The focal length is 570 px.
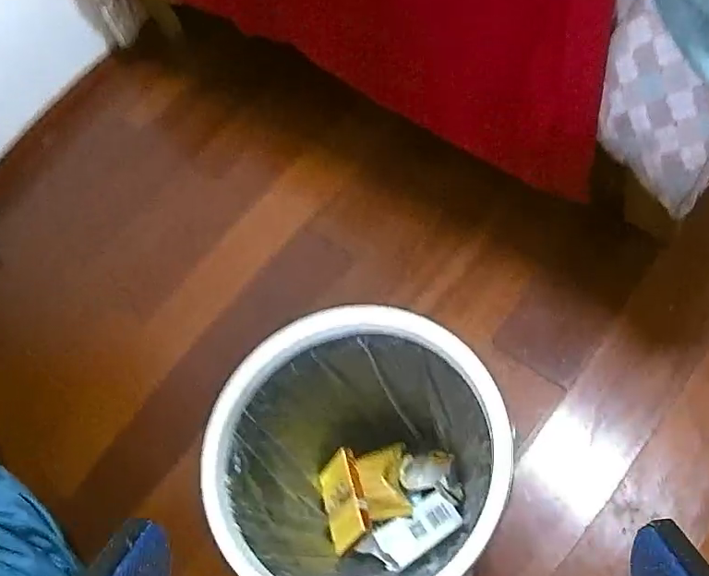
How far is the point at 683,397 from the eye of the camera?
59.6 centimetres

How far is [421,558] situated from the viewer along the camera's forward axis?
533 mm

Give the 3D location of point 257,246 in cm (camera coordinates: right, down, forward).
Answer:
(-15.8, -7.0, 91.9)

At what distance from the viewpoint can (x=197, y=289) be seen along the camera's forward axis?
0.911m

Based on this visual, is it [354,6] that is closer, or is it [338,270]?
[354,6]

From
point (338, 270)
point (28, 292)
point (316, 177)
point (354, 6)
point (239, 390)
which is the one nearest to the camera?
point (239, 390)

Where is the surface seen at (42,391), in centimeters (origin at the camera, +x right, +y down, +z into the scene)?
(-56.8, 16.9, 91.0)

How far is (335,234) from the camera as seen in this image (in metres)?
0.882

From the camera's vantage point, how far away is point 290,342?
47.2cm

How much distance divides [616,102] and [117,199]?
967mm

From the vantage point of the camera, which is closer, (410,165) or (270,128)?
(410,165)

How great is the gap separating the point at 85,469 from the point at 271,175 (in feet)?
1.920

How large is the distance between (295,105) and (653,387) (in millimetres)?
824

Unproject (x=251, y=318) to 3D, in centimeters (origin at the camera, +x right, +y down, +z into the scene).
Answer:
(-15.4, 4.3, 84.5)

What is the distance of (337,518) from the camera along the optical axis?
535 millimetres

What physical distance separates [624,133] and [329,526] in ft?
1.655

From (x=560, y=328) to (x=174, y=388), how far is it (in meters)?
0.557

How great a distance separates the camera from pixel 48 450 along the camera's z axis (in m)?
0.838

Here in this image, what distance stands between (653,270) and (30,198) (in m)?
1.359

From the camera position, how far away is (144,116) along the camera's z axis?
1.261 m

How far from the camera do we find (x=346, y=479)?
1.807ft

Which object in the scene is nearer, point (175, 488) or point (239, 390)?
point (239, 390)

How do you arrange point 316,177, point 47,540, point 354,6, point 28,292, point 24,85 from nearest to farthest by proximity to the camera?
point 47,540 → point 354,6 → point 316,177 → point 28,292 → point 24,85
